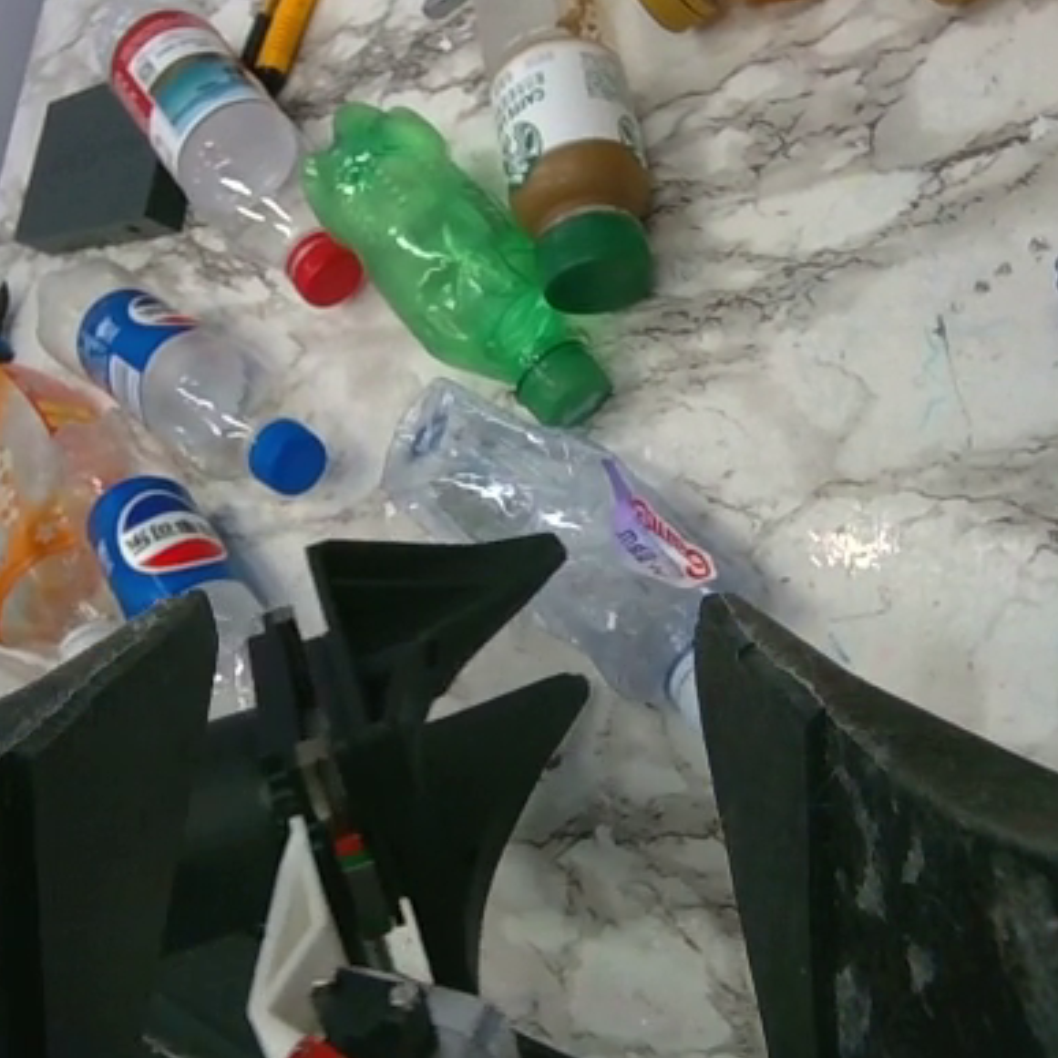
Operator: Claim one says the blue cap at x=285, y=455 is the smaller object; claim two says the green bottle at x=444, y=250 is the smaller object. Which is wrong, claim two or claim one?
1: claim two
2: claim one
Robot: 1
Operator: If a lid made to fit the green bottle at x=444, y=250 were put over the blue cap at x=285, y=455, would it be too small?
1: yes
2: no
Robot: 2
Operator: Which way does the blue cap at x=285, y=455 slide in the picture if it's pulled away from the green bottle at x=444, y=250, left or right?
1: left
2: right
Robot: 1
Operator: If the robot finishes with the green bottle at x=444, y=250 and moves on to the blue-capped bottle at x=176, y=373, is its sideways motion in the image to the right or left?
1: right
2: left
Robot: 2
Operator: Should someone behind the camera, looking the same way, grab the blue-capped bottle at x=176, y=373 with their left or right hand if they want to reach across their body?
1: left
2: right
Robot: 2
